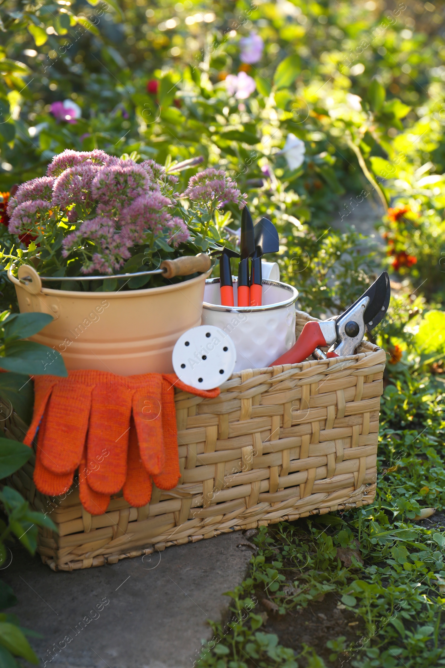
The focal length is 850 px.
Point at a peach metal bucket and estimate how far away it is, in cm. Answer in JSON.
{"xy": [116, 324], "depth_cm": 89.7}
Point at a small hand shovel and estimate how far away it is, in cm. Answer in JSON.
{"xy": [261, 248], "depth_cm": 108.3}
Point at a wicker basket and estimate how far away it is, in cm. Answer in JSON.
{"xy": [240, 461], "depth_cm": 97.8}
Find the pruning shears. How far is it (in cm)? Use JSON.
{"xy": [341, 327], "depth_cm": 102.2}
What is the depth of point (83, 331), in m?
0.901
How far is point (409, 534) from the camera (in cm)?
105.4
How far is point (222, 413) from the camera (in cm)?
95.2
